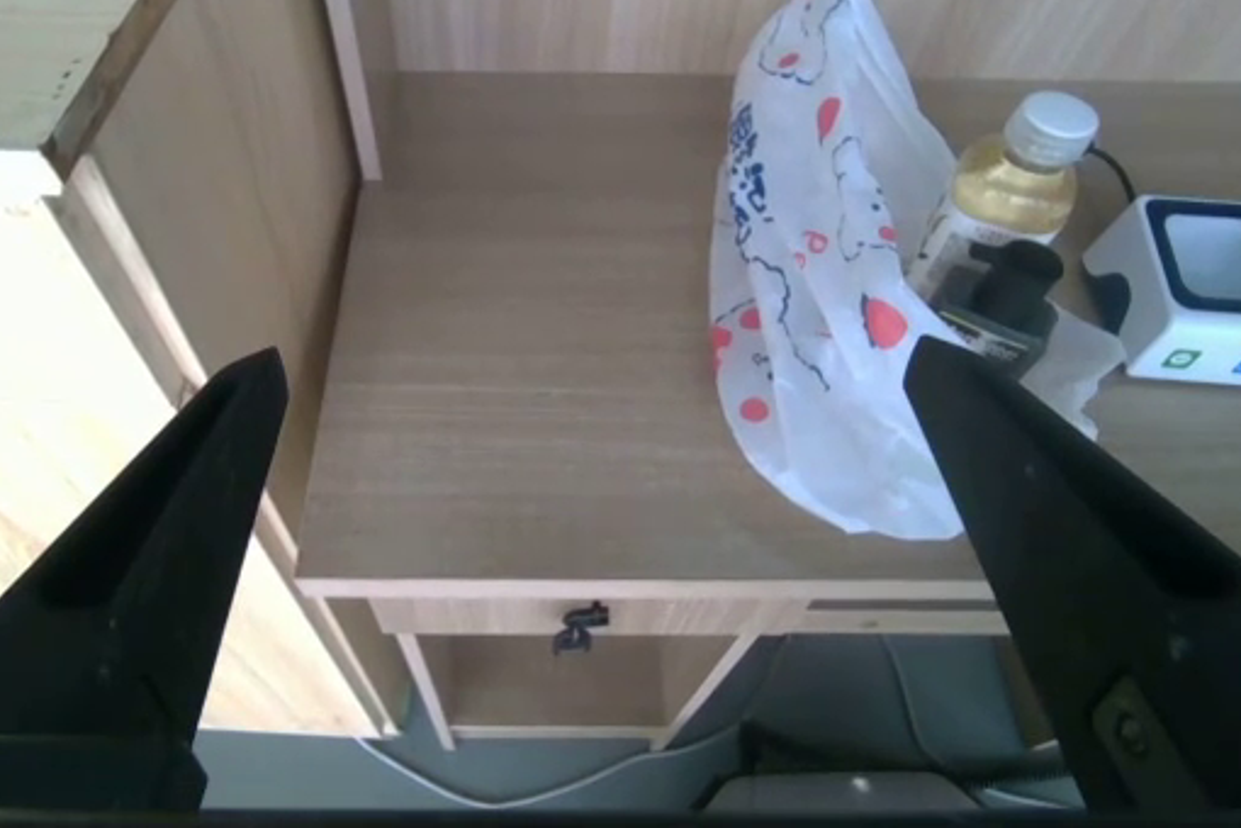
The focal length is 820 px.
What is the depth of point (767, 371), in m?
0.488
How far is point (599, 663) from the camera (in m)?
1.040
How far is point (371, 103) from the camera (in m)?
0.600
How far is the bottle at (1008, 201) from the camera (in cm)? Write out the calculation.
Real span ≈ 6.3 cm
Opposite edges: (954, 175), (1061, 228)
Apparent span = √((1061 - 954)² + (228 - 175)²) = 119 px
Distance from the camera = focal length · real span / apparent span = 820 · 6.3 / 119 = 43.4 cm
